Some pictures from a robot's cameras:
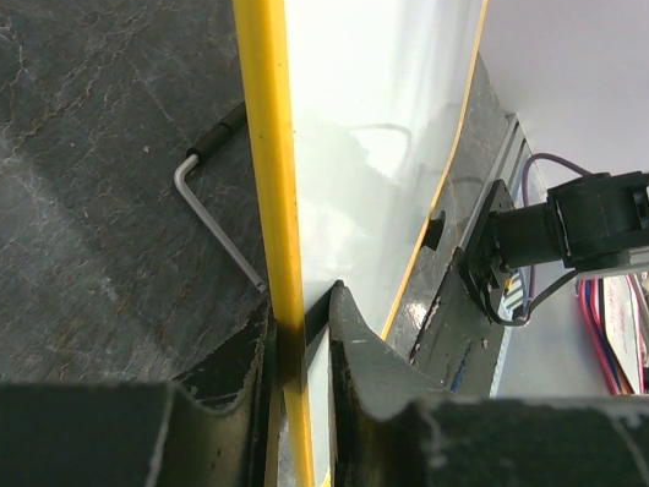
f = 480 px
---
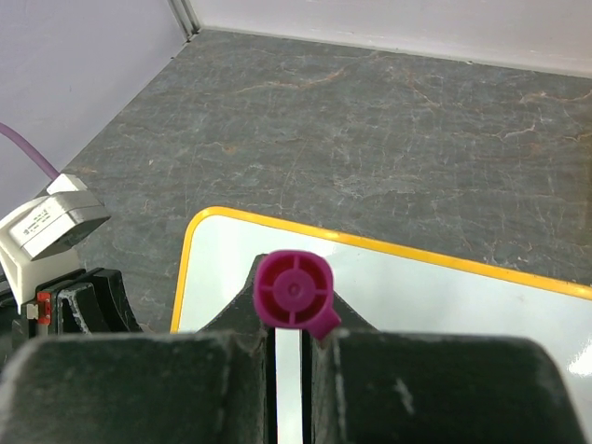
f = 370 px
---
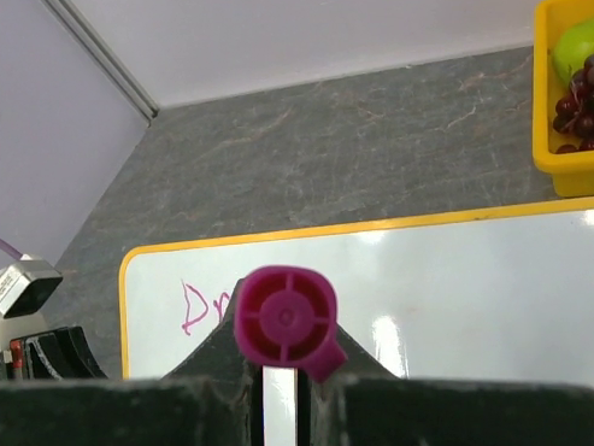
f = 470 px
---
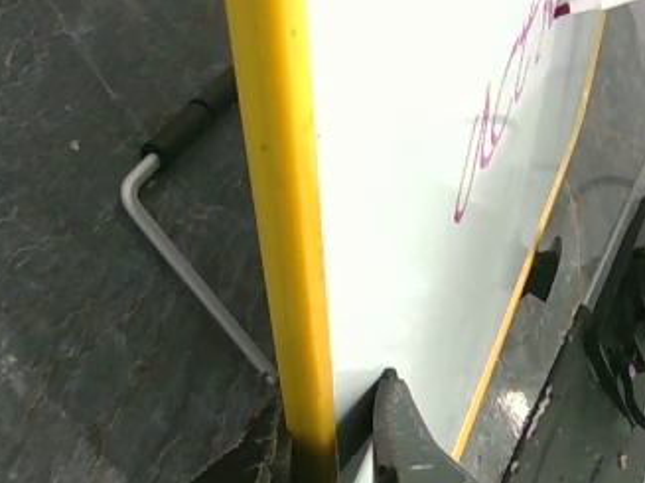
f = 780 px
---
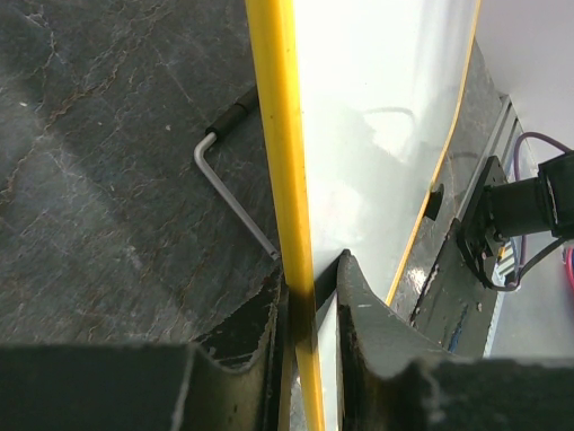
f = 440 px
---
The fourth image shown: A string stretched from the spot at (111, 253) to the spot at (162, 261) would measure 2 centimeters.
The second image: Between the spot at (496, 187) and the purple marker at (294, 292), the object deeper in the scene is the spot at (496, 187).
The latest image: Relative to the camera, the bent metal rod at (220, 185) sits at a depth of 24 centimeters.
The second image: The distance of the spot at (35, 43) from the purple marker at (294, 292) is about 70 centimeters.
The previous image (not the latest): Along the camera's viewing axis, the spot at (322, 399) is 11 centimeters out.
